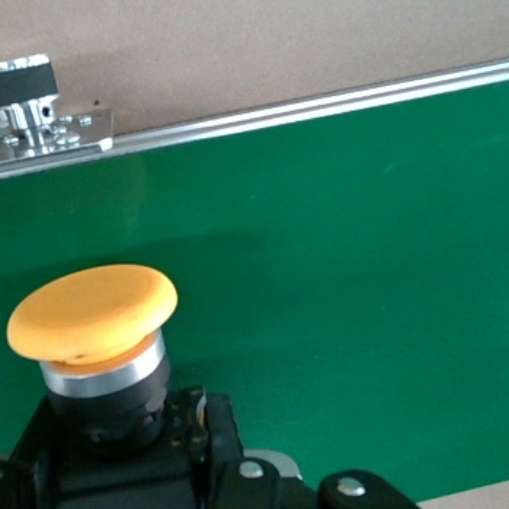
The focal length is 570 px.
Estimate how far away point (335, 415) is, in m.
0.187
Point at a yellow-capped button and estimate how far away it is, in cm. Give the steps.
Location: (90, 316)
Edge pixels: (7, 339), (176, 293)
Size in pixels = √((176 - 7)² + (339 - 293)²) = 175 px
Actual size ≈ 3.8 cm
Depth = focal length · actual size / size in pixels = 570 · 3.8 / 175 = 12.4 cm
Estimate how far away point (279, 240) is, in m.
0.166
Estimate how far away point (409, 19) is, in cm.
22.2
